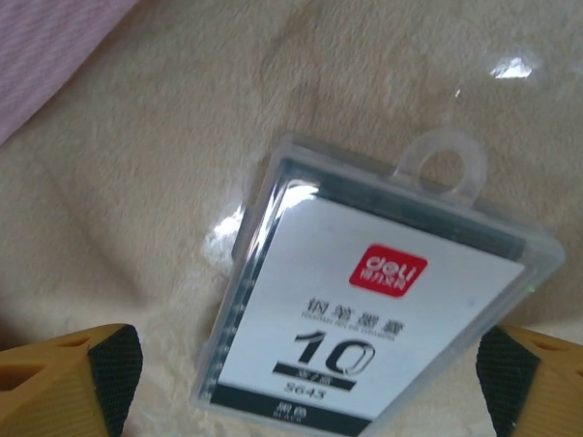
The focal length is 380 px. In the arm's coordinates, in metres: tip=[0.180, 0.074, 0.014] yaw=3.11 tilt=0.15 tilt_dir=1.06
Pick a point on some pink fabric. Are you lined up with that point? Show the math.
Pink fabric: at (55, 18)
Spot straight below the gripper: (308, 342)
Offset right in the picture: about -0.040 m
Offset up in the picture: about 0.072 m
Picture right, in the arm's axes = (cos(yaw), sin(yaw)) = (cos(3.11), sin(3.11)) = (-1.000, 0.032)
Picture up, in the arm's axes = (-sin(yaw), cos(yaw)) = (-0.032, -1.000)
Move = offset right * picture right + offset up * picture up = -0.040 * (-1.000, 0.032) + 0.072 * (-0.032, -1.000) = (0.038, -0.073) m
Goal = tip + move = (0.180, 0.074) + (0.038, -0.073) = (0.218, 0.001) m
Distance to move = sqrt(0.038^2 + (-0.073)^2) = 0.082 m
Lined up (within 0.02 m)? 0.082 >= 0.02, so no
